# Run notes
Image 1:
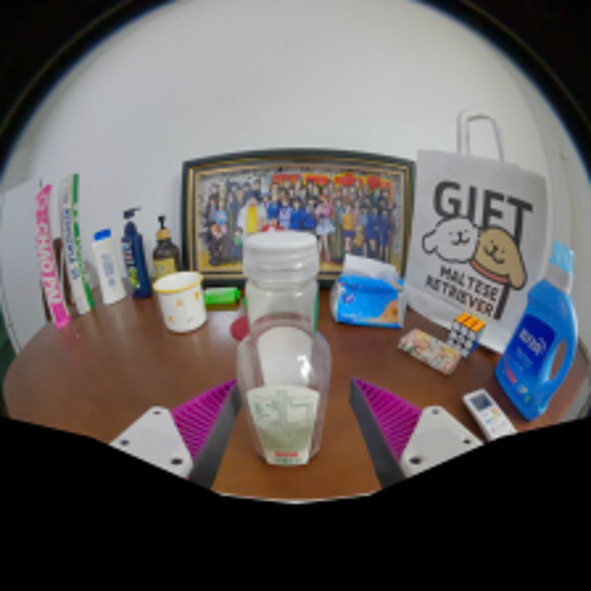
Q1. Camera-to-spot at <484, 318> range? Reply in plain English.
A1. The photo places the spot at <484, 318> at a depth of 310 mm.

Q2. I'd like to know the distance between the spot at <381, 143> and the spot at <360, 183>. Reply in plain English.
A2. Going straight from the spot at <381, 143> to the spot at <360, 183> covers 164 mm.

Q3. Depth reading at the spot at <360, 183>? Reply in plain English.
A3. In this image, the depth of the spot at <360, 183> is roughly 504 mm.

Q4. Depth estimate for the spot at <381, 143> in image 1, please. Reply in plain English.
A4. The range from the camera to the spot at <381, 143> in image 1 is 504 mm.

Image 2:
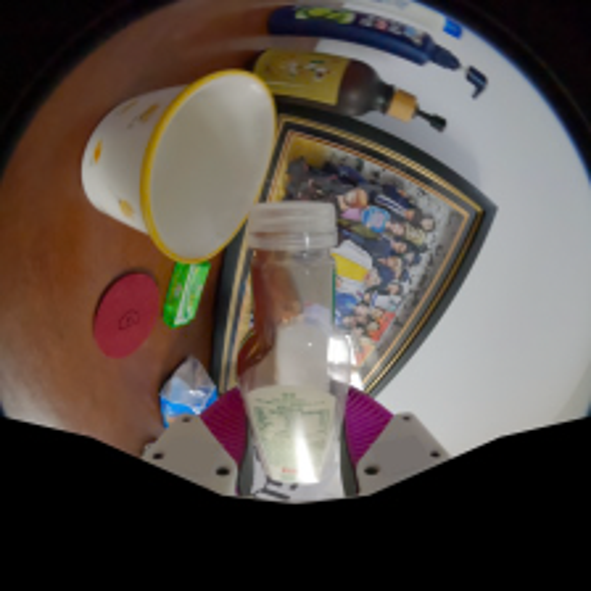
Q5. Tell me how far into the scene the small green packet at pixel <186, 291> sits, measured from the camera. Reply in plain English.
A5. The small green packet at pixel <186, 291> is at a depth of 227 mm.

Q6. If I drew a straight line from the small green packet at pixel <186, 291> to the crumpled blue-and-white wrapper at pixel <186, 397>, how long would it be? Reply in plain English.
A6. distance from the small green packet at pixel <186, 291> to the crumpled blue-and-white wrapper at pixel <186, 397> is roughly 156 mm

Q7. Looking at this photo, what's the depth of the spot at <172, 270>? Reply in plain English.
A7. Judging by eye, the spot at <172, 270> is 220 mm from the camera.

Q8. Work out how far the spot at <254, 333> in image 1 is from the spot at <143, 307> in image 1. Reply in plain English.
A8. The spot at <254, 333> in image 1 and the spot at <143, 307> in image 1 are 484 mm apart.

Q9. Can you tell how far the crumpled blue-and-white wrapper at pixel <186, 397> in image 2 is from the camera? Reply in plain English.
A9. The crumpled blue-and-white wrapper at pixel <186, 397> in image 2 sits 270 mm from the camera.

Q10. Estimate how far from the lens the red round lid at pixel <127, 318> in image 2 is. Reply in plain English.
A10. The depth of the red round lid at pixel <127, 318> in image 2 is 168 mm.

